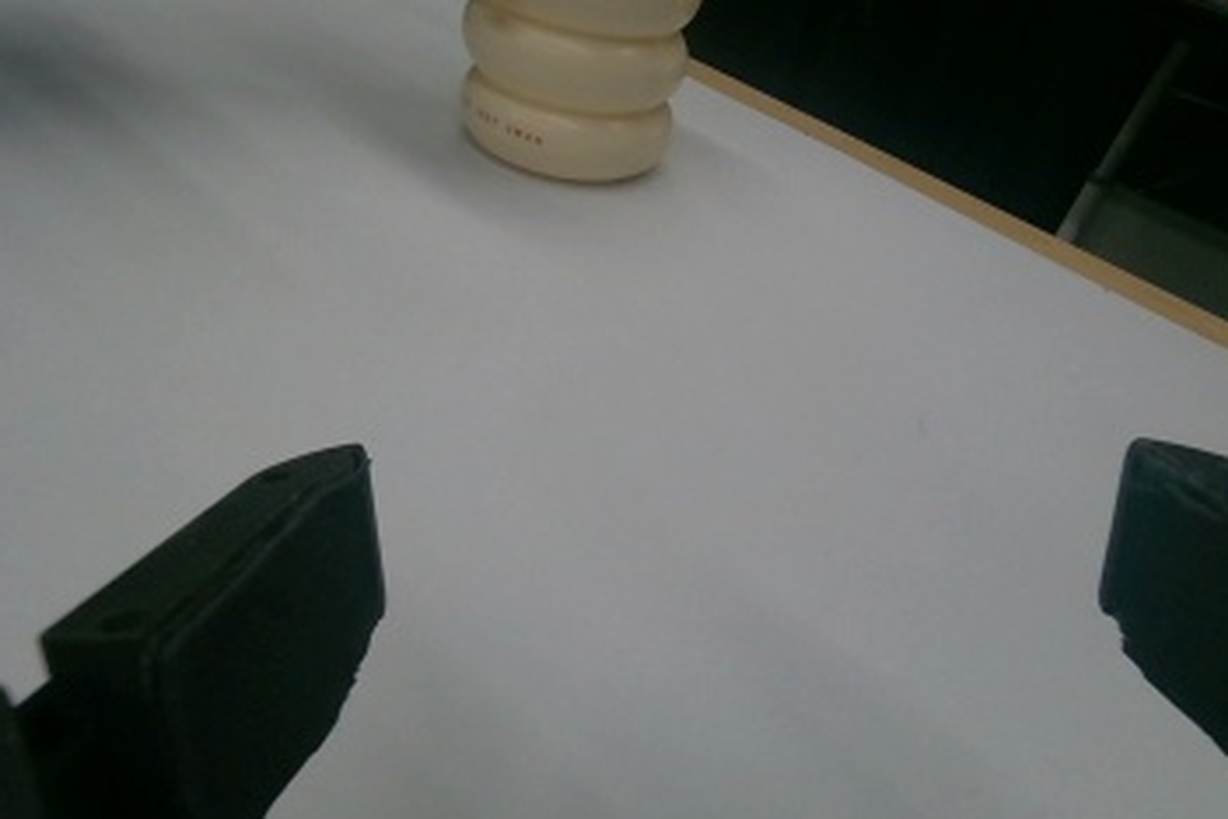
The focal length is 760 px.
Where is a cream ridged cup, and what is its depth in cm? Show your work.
Position in the image: (575, 78)
Edge pixels: (463, 91), (673, 91)
Apparent size = 673 - 463 = 210 px
True size: about 9.5 cm
Distance = focal length * true size / apparent size = 760 * 9.5 / 210 = 34.4 cm
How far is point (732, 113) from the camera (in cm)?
48.3
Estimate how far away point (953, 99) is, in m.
1.718
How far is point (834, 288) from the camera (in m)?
0.335
